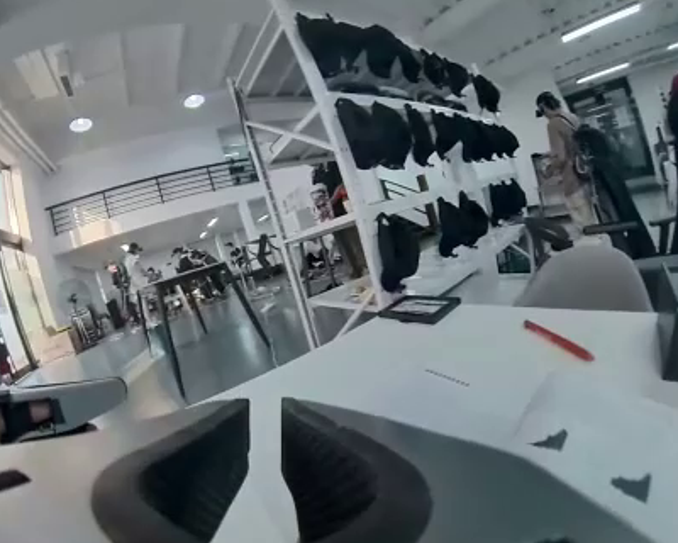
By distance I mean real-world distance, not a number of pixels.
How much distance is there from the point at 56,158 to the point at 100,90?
2.00 meters

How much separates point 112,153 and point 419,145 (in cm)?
633.4

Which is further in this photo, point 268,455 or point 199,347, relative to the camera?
point 199,347

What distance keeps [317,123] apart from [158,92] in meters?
5.64

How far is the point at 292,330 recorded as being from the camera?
6.677 feet

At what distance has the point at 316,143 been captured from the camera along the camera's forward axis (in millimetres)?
869

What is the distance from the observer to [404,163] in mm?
966

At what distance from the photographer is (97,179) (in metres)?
3.71

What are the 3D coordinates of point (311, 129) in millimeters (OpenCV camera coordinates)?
(-91, -582, 981)

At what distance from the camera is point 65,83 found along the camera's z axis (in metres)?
1.98

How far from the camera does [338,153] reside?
805 millimetres

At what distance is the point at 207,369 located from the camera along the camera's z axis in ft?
5.12

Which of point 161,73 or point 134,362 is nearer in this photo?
point 134,362

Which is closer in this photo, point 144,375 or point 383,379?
point 383,379

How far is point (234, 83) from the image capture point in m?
1.13

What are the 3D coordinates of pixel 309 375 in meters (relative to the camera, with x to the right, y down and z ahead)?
(-0.046, 0.183, 0.431)

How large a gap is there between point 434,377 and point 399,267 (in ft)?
1.68

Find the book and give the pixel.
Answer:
[597,430]
